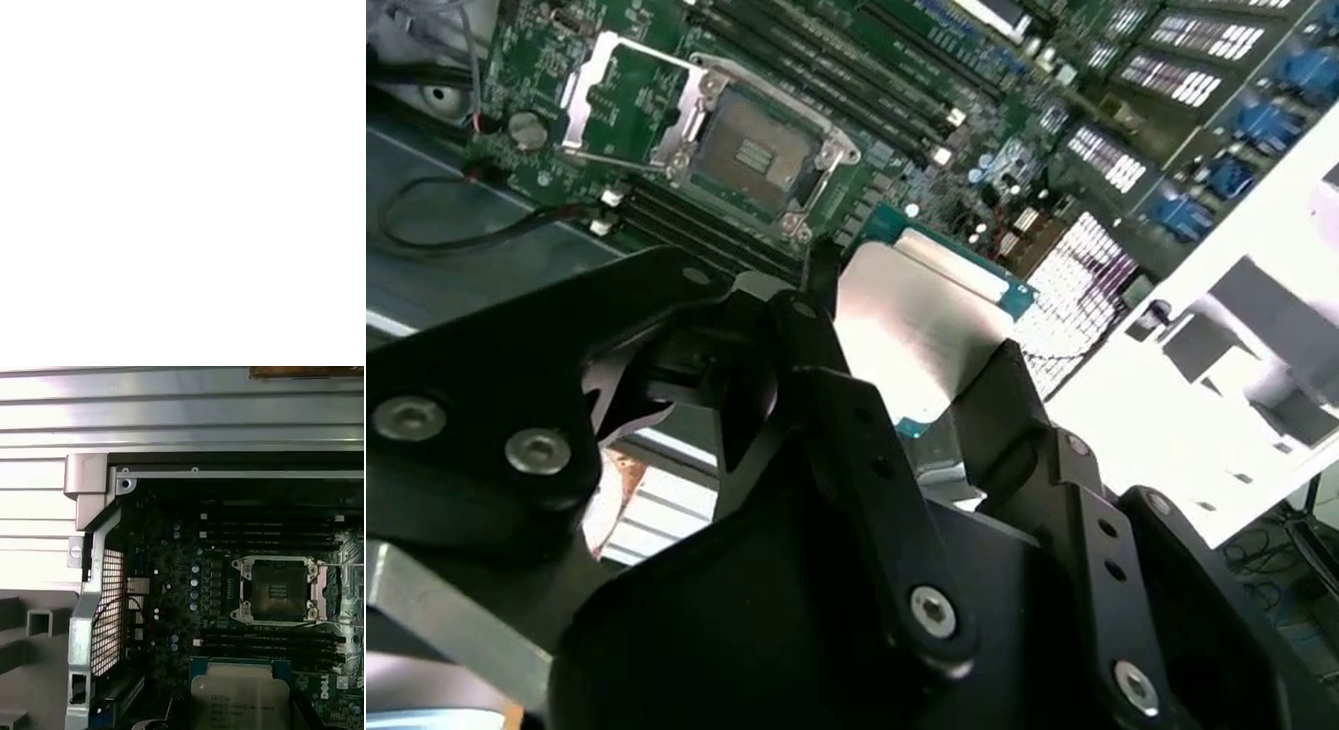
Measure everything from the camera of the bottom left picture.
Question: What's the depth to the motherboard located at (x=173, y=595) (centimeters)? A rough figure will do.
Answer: 37 cm.

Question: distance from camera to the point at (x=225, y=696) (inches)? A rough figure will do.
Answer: 5 in.

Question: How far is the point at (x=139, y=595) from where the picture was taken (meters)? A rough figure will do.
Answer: 0.35 m.

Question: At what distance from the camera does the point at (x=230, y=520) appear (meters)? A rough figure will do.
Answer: 0.37 m.

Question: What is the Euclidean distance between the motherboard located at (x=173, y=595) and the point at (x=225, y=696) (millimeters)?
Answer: 241 mm.

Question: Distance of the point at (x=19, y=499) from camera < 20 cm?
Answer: No.

